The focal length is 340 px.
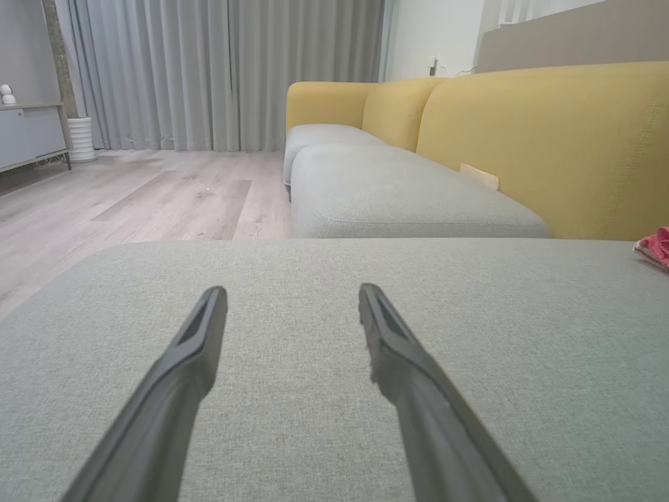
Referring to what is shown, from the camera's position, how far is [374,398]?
249 millimetres

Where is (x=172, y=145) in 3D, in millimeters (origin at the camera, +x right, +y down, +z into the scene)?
(-1786, -1174, 3603)

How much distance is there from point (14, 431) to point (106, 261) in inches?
11.00

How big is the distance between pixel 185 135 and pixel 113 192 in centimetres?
184.6

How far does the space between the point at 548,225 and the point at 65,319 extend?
3.244ft

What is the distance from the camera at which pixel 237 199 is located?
1.992 metres

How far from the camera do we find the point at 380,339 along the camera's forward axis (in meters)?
0.083

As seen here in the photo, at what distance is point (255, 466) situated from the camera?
0.652 feet

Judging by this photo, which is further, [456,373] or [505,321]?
[505,321]

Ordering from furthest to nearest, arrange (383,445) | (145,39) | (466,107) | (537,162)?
1. (145,39)
2. (466,107)
3. (537,162)
4. (383,445)

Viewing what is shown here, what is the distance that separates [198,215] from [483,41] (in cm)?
166.7

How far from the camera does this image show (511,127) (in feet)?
3.458

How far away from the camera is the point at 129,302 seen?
0.333 meters

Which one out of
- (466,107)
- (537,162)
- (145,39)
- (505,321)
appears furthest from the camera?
(145,39)

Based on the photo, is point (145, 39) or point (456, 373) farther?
point (145, 39)

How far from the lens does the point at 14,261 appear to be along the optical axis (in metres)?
1.115

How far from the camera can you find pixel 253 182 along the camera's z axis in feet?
7.909

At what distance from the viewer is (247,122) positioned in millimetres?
3655

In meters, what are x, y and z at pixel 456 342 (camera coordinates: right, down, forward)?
(0.106, 0.081, 0.309)

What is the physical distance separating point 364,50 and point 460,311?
3.855m

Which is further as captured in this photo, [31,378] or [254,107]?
[254,107]

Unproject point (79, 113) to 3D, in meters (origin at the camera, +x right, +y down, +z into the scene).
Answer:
(-2.535, -1.380, 3.101)

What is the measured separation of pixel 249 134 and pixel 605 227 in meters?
3.524
